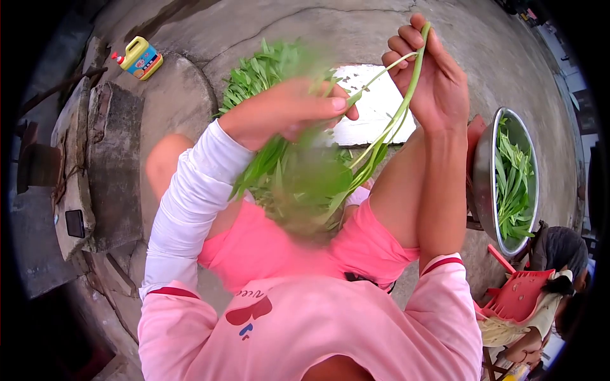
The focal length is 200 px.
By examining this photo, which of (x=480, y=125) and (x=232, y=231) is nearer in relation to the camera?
(x=232, y=231)

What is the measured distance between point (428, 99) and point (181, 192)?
0.28 m

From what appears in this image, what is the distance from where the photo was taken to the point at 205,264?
0.979 ft

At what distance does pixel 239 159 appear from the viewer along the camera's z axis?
0.20 metres

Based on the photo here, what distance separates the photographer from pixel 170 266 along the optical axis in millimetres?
181

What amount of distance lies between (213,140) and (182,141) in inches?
5.17

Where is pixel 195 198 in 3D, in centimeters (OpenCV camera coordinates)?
(-12.0, 0.7, 18.7)

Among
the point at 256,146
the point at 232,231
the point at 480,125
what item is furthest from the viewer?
the point at 480,125

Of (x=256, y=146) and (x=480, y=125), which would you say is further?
(x=480, y=125)

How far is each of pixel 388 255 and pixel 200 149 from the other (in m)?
0.35

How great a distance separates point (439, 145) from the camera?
179mm

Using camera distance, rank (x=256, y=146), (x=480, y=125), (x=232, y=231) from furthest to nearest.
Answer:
(x=480, y=125) > (x=232, y=231) > (x=256, y=146)

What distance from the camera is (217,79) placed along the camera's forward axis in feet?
1.97

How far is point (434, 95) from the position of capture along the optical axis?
150 millimetres

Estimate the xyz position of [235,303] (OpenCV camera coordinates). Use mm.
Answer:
(-107, 170, 248)

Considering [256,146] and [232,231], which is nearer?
[256,146]

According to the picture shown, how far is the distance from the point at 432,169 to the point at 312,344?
0.811ft

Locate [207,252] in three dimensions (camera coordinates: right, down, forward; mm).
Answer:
(-166, 103, 288)

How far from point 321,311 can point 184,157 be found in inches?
9.65

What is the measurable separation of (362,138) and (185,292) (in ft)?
2.06

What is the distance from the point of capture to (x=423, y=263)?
271 millimetres

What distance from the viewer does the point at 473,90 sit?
588mm

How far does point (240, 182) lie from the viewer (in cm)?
21.4
